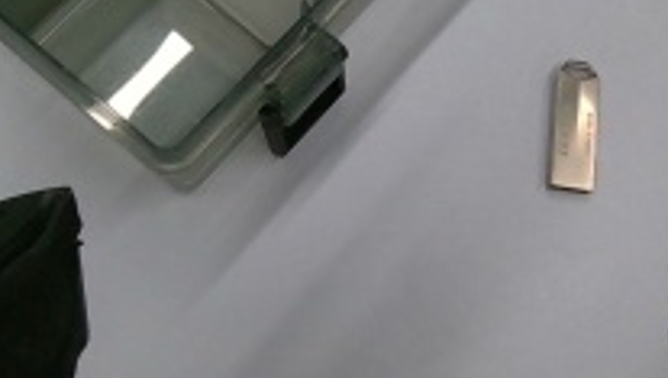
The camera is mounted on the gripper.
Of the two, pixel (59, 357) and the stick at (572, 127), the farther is the stick at (572, 127).
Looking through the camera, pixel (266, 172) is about 19.1 cm away.
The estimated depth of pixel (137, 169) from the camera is 18.8 cm.
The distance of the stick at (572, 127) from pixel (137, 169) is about 12.1 cm.
